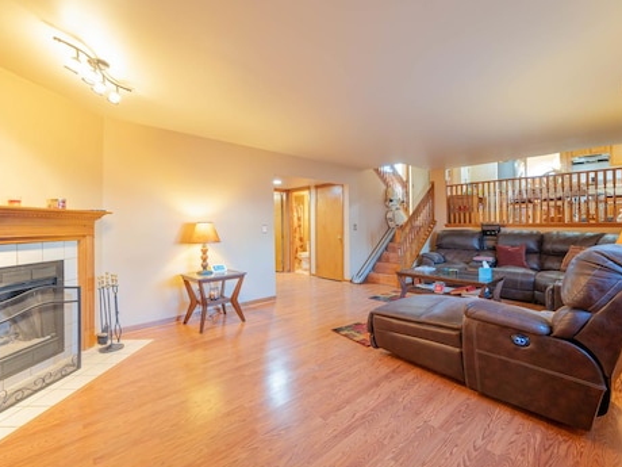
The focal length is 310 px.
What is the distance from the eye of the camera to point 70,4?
167cm

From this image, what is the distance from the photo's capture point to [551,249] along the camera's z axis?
474 centimetres

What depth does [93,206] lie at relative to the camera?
328cm

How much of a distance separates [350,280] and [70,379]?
183 inches

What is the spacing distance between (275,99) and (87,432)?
2.75m

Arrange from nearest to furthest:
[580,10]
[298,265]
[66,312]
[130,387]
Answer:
[580,10] → [130,387] → [66,312] → [298,265]

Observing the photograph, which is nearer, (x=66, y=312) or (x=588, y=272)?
(x=588, y=272)

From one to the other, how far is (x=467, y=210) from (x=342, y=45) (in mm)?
5227

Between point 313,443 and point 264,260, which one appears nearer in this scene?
point 313,443

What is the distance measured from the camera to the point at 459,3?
1.56m

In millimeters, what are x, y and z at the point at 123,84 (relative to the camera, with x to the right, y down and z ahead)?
(-1533, -1229, 2600)

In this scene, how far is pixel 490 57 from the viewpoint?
208 cm

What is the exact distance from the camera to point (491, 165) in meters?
7.82

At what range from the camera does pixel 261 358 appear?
287cm

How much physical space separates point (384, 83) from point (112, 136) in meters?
2.88

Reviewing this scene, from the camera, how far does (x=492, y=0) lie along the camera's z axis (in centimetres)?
153

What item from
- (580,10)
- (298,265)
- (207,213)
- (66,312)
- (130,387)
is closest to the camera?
(580,10)

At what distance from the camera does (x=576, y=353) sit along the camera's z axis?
167 cm

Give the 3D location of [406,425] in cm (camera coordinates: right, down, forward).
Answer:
(57, 113, 186)

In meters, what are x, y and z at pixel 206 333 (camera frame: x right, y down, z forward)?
(-1.15, 1.10, 3.55)

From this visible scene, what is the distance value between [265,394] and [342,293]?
129 inches

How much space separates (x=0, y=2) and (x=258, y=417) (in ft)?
8.95

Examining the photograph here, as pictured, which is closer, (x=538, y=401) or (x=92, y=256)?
(x=538, y=401)
